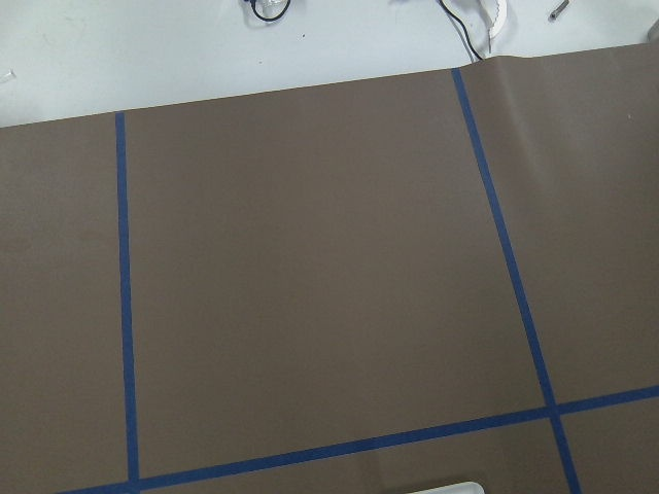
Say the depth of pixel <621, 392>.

Roughly 18.5 in.

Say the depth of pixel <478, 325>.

Roughly 19.2 in.

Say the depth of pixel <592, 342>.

Roughly 19.1 in.

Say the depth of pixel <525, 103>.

Roughly 22.3 in.

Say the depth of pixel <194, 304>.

Roughly 19.3 in.

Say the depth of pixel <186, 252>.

Roughly 20.0 in.

